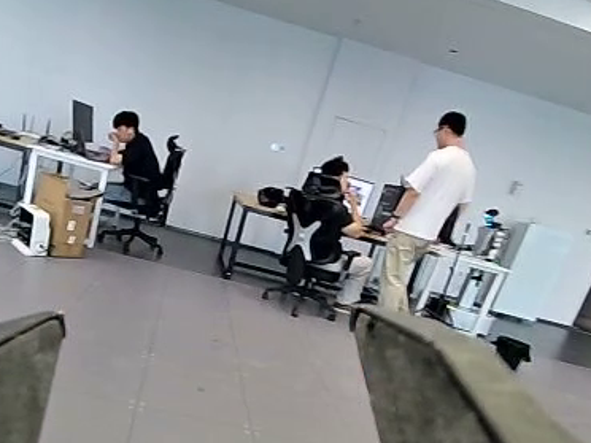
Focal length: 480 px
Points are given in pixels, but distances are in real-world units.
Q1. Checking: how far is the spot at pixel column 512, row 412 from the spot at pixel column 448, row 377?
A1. 0.8 cm

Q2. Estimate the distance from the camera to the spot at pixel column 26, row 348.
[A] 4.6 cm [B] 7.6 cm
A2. [B]

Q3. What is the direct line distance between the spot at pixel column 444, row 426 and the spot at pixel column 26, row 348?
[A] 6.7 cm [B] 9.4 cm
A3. [A]

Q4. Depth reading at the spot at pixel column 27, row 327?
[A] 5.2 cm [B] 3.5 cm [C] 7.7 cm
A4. [C]

